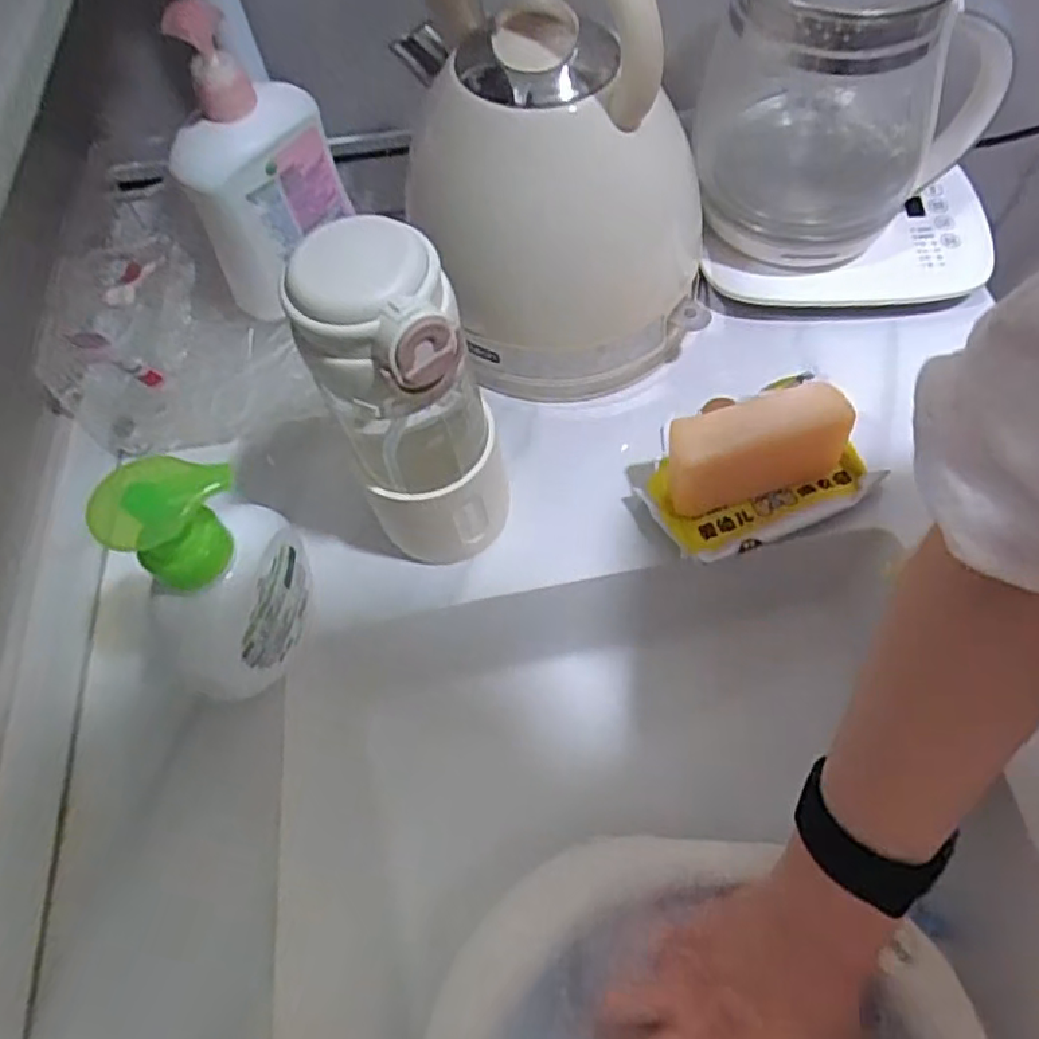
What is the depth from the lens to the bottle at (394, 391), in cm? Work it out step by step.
Opposite edges: (332, 222), (482, 552)
Actual size parallel to the image plane ≈ 17.5 cm
Size in the image = √((482 - 332)² + (552 - 222)²) = 362 px
Focal length ≈ 840 px
Depth = focal length · actual size / size in the image = 840 · 17.5 / 362 = 40.6 cm
